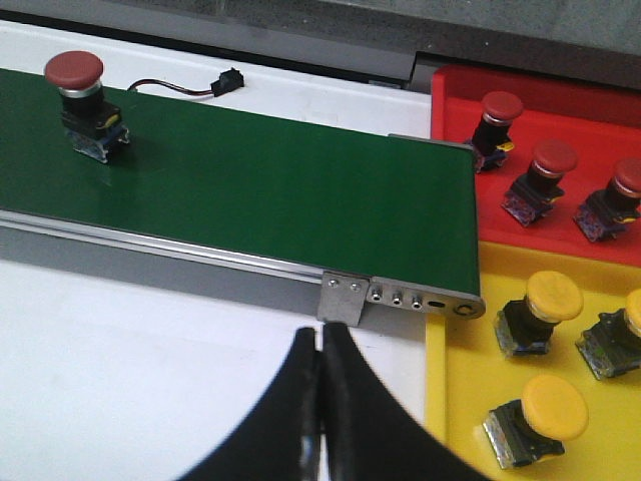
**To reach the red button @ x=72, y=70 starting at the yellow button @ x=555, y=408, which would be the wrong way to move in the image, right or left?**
right

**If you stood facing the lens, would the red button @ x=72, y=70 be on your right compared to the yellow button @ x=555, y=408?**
yes

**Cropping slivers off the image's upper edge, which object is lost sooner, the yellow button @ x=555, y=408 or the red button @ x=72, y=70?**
the red button

